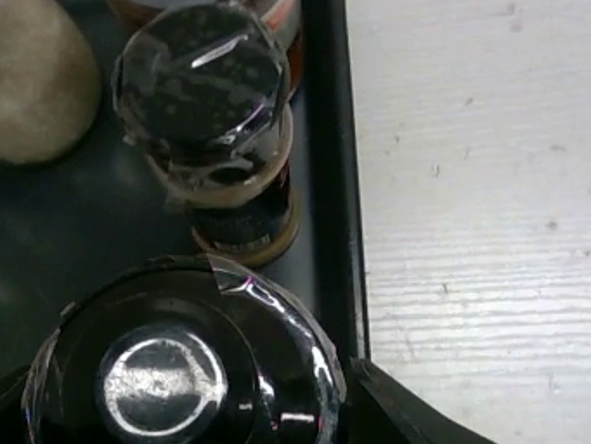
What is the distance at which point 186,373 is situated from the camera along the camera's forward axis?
0.101 m

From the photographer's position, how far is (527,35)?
277mm

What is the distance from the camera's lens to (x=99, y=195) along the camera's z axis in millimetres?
264

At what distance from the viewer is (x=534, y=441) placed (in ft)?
0.755

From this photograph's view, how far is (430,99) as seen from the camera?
0.271 meters

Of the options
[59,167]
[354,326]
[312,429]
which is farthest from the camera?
[59,167]

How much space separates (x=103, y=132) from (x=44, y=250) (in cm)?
5.3

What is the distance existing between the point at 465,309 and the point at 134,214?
0.417 feet

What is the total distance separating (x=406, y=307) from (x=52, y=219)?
0.139m

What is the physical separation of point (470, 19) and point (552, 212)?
8.2 centimetres

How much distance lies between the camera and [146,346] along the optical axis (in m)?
0.102

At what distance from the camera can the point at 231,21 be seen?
0.159 metres

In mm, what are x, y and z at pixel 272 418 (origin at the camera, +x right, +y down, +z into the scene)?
(-4, 31, 106)

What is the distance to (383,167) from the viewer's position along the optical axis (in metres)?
0.263

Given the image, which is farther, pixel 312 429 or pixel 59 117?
pixel 59 117

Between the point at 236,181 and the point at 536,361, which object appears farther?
the point at 536,361

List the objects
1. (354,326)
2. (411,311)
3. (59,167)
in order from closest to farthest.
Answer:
(354,326)
(411,311)
(59,167)

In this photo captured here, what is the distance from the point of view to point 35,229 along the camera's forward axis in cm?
26.1

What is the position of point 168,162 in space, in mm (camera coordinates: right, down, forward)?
(-29, -14, 157)

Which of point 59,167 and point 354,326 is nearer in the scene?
point 354,326

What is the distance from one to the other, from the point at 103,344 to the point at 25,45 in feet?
0.494

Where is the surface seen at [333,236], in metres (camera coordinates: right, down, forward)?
(0.013, 0.006, 0.246)
